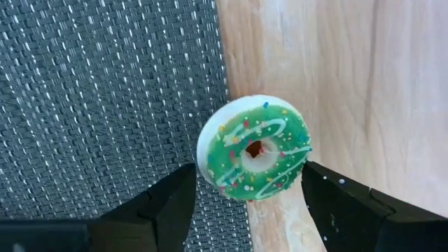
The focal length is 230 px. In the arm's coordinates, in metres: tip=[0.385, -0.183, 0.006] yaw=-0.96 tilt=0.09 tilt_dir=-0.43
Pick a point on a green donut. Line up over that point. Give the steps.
Green donut: pixel (253, 146)
Where the gripper would land: (246, 168)
Offset right in the image ≈ 0.002 m
Offset up in the image ≈ 0.013 m
Image right, in the arm's axes = (cos(yaw), sin(yaw)) = (cos(-0.96), sin(-0.96)) = (0.574, -0.819)
Image up, in the arm's axes = (-sin(yaw), cos(yaw)) = (0.819, 0.574)
Move = offset right · image right + offset up · image up = 0.002 · (0.574, -0.819) + 0.013 · (0.819, 0.574) = (0.012, 0.006) m
Target = tip + move = (0.385, -0.183) + (0.012, 0.006) = (0.397, -0.177) m
Length of the move = √(0.012² + 0.006²) = 0.013 m
Lined up before the move (within 0.02 m)? 0.013 < 0.02, so yes
